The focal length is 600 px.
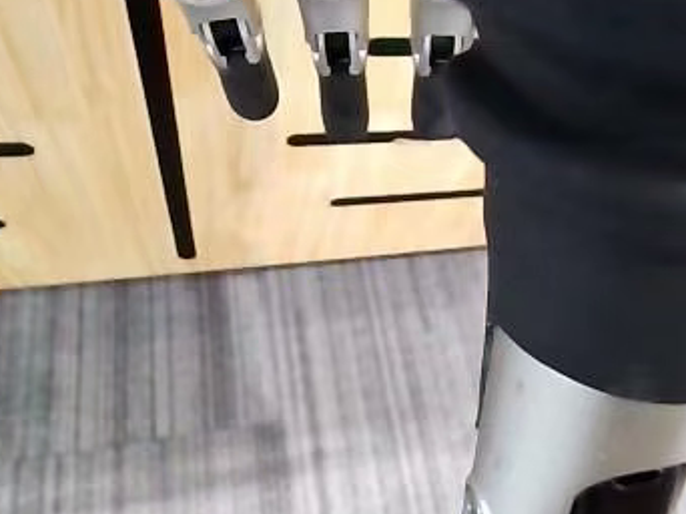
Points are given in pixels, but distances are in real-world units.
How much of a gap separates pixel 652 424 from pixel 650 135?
45mm

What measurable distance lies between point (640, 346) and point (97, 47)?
0.321m

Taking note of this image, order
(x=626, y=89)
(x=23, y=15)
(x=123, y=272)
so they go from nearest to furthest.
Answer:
(x=626, y=89) → (x=23, y=15) → (x=123, y=272)

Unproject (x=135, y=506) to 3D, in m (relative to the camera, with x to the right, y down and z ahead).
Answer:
(-0.177, 0.216, 0.539)

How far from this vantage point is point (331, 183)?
1.588 feet

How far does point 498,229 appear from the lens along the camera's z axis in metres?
0.080

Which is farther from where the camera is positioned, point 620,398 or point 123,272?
point 123,272

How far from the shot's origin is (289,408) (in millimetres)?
595

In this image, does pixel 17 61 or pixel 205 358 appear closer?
pixel 17 61

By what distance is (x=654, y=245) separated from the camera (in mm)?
64

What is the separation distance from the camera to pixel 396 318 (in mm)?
656

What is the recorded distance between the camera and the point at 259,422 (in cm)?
58.6

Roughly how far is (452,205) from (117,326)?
1.135 feet

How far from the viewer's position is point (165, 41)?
0.331 meters

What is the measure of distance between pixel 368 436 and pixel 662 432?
20.81 inches

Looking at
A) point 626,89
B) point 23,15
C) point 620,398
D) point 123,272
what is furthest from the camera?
point 123,272

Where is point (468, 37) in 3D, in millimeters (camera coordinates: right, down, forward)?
(30, -53, 145)

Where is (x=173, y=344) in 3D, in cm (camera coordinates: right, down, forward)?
(-16.4, 8.7, 61.6)

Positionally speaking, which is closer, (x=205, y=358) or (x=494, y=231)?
(x=494, y=231)

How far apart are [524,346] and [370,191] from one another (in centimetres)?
42.1

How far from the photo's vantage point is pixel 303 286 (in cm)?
66.3

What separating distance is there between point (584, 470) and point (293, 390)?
53.1 cm

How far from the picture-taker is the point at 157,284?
2.117ft
